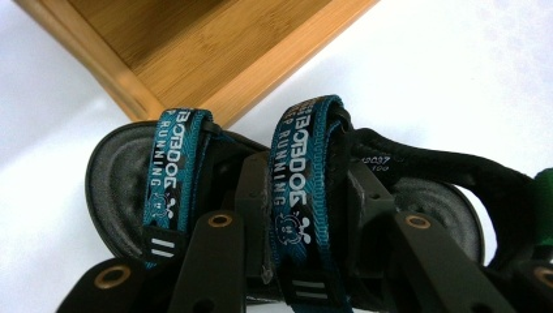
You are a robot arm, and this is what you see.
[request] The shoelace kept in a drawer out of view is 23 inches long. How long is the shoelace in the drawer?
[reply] The shoelace in the drawer is 23 inches long.
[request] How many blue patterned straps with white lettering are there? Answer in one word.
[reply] Two
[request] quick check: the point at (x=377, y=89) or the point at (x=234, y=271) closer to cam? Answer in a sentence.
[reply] It's the point at (x=234, y=271).
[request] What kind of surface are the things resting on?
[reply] A plain white surface
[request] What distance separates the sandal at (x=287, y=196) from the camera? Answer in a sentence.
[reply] It's roughly 8.2cm from the lens.
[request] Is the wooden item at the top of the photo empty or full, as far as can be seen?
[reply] The part of it that can be seen is empty.
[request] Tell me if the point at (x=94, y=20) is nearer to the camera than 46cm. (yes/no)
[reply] Yes
